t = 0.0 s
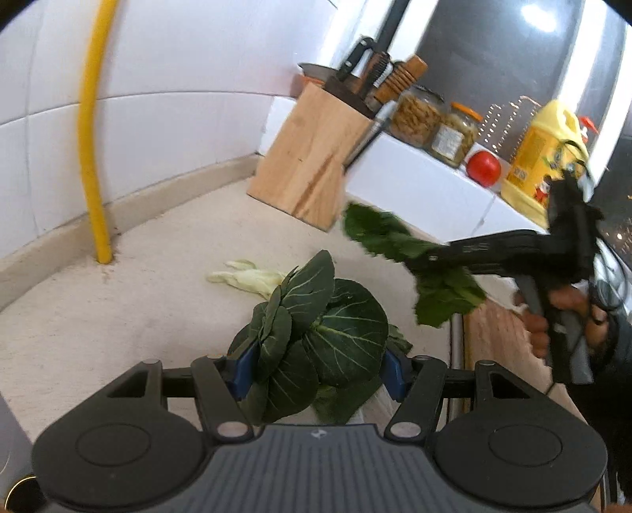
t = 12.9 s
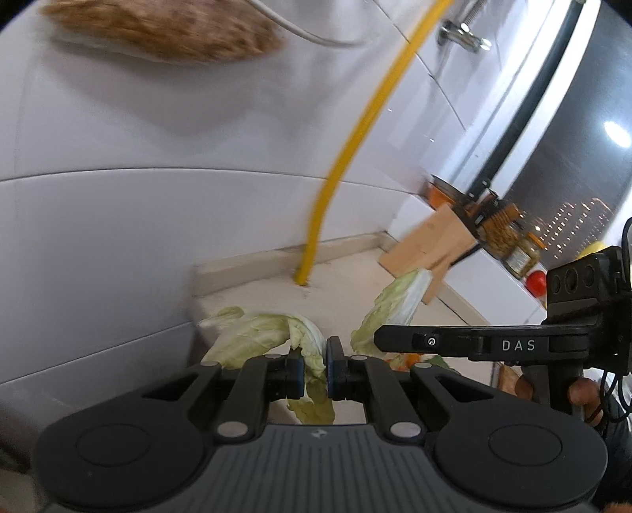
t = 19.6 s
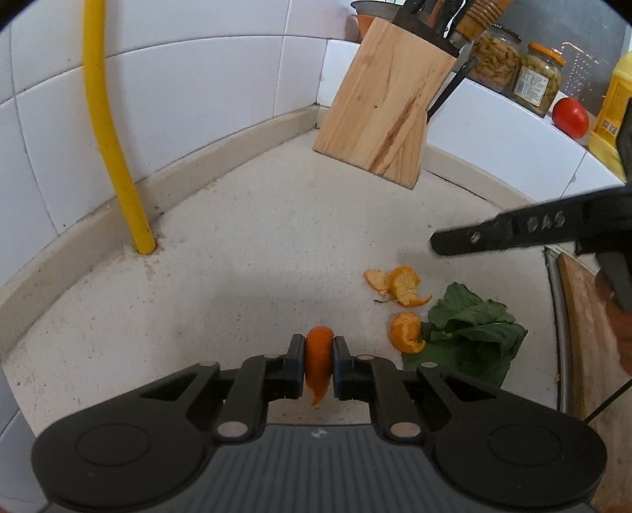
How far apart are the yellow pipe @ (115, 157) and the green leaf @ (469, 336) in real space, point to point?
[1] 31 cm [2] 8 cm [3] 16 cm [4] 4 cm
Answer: 1
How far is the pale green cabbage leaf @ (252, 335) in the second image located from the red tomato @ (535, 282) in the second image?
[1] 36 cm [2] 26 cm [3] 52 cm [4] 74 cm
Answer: 4
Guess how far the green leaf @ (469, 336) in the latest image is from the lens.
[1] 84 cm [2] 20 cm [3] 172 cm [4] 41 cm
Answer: 2
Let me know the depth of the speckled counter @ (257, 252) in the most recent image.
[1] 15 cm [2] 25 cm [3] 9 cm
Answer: 2
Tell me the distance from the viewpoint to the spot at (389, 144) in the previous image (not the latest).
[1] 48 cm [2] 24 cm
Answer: 1
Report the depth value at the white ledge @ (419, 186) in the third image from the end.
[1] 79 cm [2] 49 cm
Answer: 2
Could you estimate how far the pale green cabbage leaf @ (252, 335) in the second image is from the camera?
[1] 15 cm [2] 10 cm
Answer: 1
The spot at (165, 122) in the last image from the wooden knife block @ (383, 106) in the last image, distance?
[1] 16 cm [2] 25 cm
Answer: 2
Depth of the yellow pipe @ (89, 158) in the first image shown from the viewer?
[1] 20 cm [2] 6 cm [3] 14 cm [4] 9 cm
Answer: 1
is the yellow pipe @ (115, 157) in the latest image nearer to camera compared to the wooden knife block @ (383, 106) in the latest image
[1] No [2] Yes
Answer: 2
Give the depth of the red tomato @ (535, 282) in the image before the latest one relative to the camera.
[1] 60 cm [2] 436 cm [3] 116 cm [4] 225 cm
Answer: 1
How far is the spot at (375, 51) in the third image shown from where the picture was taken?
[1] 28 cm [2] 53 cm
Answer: 1
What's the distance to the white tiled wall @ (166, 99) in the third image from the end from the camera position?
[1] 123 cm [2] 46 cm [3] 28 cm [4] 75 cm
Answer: 3
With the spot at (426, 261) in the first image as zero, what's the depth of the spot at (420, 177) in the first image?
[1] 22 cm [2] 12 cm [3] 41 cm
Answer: 1
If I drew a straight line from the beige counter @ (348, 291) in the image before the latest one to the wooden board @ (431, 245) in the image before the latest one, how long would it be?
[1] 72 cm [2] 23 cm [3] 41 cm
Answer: 2
